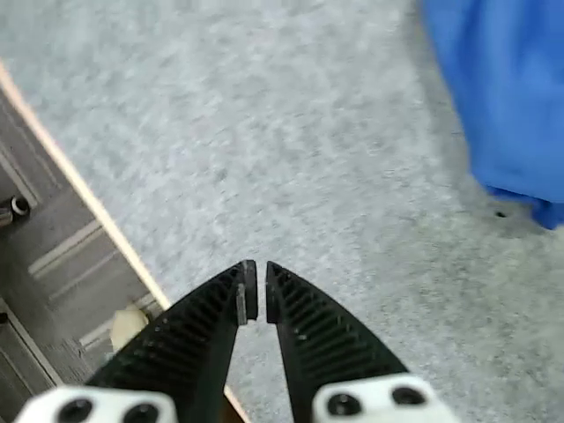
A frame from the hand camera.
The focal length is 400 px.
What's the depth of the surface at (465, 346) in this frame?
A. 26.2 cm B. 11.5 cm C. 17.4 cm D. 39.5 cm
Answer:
A
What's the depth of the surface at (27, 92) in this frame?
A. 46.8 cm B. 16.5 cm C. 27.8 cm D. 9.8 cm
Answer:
C
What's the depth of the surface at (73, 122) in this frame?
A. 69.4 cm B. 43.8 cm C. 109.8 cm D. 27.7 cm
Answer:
D
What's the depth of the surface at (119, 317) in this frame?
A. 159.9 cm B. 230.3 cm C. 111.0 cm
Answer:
C
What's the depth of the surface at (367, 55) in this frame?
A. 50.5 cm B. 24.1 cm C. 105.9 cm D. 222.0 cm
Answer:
B
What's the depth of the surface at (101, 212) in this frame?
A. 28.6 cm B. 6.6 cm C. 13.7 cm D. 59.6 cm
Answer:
A
